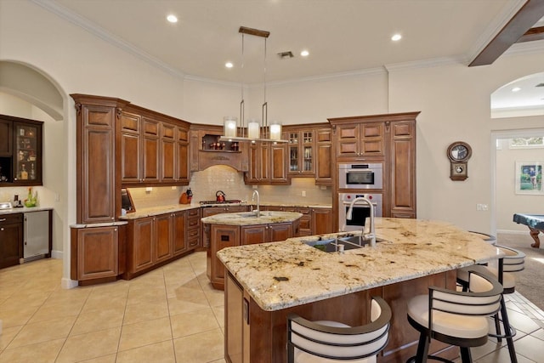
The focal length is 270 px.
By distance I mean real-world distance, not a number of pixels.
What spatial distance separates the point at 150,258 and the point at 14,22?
347 centimetres

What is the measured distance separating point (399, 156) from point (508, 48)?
2328 millimetres

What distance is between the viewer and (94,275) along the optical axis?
12.7 ft

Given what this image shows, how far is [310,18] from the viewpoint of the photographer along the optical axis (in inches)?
147

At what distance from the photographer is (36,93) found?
158 inches

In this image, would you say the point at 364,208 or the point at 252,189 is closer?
the point at 364,208

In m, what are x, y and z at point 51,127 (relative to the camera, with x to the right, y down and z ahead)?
(-4.20, -1.02, 5.23)

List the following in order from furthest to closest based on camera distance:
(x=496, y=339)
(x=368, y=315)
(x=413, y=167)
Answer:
(x=413, y=167) → (x=496, y=339) → (x=368, y=315)

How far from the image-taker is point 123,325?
2.87 metres

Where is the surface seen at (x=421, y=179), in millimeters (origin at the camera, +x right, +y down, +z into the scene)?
(2723, -31, 5008)

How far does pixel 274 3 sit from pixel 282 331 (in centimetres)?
357

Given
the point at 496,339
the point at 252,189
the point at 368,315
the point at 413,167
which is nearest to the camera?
the point at 368,315

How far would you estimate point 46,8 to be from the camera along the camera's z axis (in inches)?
136

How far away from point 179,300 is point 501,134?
18.6ft

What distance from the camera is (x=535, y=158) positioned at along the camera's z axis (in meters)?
7.34

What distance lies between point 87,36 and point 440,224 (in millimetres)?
5456

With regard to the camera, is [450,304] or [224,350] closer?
[450,304]

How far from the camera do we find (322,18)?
3734mm

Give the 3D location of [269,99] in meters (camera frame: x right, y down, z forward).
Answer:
(-0.05, -1.87, 6.27)

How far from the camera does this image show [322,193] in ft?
19.6

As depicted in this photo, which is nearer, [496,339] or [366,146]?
[496,339]

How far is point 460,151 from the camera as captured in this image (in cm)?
479

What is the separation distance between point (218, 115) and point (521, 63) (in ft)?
18.3
